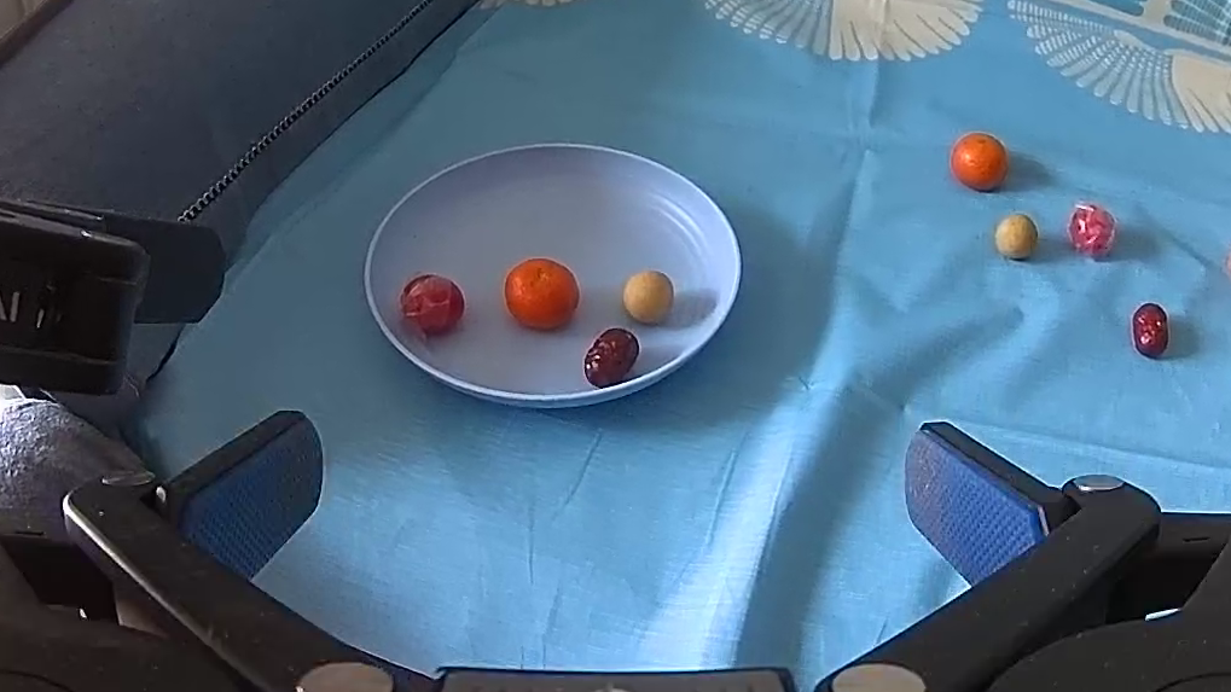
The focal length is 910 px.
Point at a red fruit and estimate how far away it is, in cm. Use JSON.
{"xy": [430, 300], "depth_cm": 45.0}
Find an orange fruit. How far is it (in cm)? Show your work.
Position in the image: (545, 295)
Edges: (504, 294), (579, 294)
Apparent size = 579 - 504 = 75 px
Actual size: about 3.8 cm
Depth = focal length * actual size / apparent size = 910 * 3.8 / 75 = 46.1 cm
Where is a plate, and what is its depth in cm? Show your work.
Position in the image: (605, 213)
Edges: (365, 275), (739, 275)
Apparent size = 739 - 365 = 374 px
Actual size: about 19.8 cm
Depth = focal length * actual size / apparent size = 910 * 19.8 / 374 = 48.2 cm
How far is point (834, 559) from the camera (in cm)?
36.2
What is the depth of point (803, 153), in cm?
58.9
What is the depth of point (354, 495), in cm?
39.1
